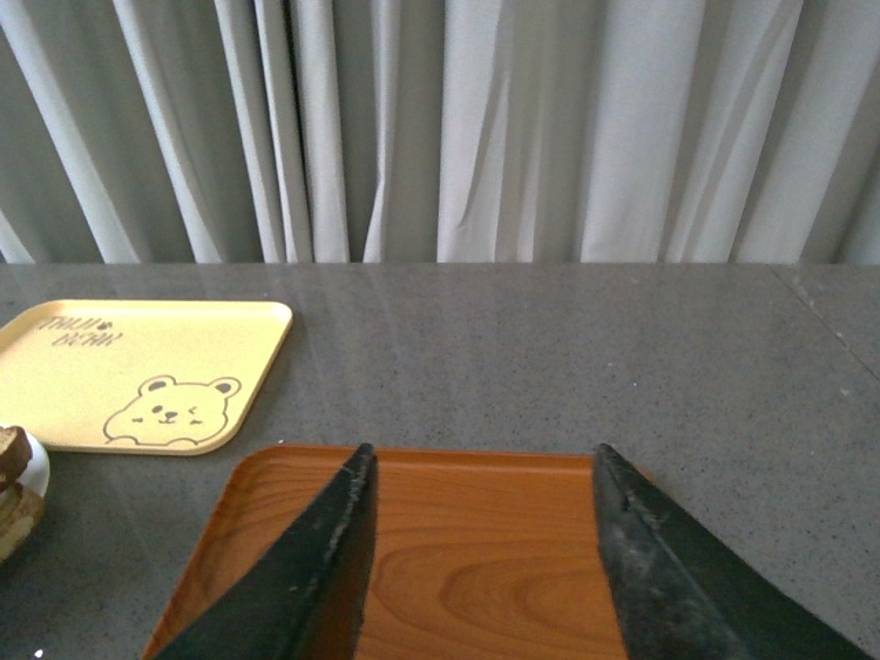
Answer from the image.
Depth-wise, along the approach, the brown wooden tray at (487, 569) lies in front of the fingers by 14.7 centimetres.
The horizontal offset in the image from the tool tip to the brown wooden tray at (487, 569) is 2.1 centimetres to the right.
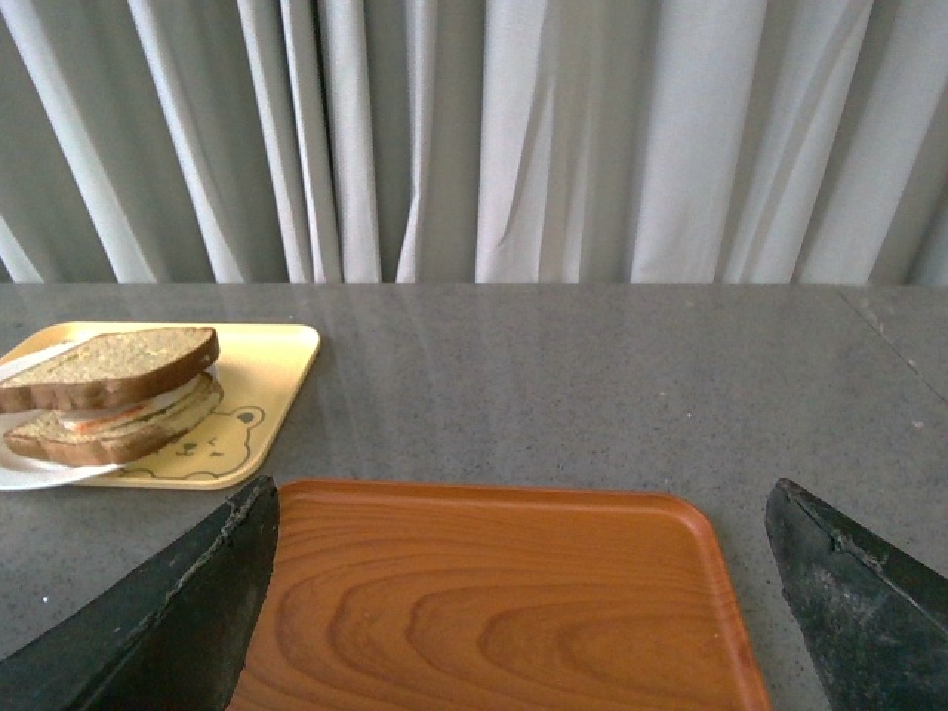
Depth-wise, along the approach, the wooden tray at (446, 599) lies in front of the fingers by 15.6 centimetres.
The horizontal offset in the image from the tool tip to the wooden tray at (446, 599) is 2.5 centimetres to the left.
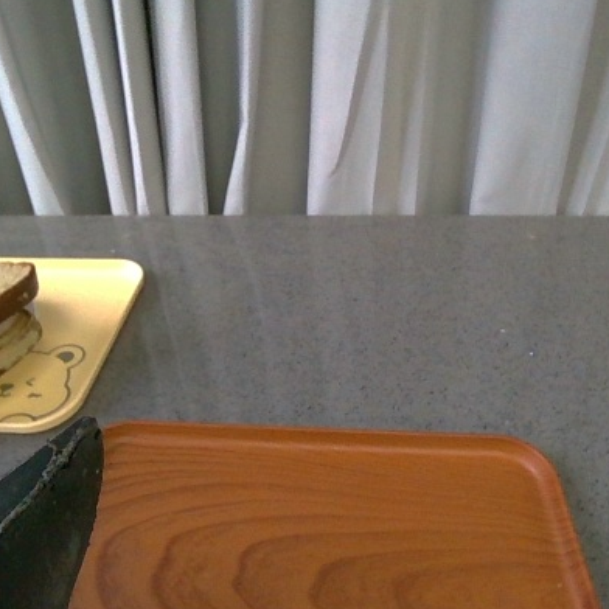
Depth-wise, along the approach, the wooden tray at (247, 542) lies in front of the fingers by 15.8 centimetres.
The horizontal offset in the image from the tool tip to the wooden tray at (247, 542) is 4.3 centimetres to the left.
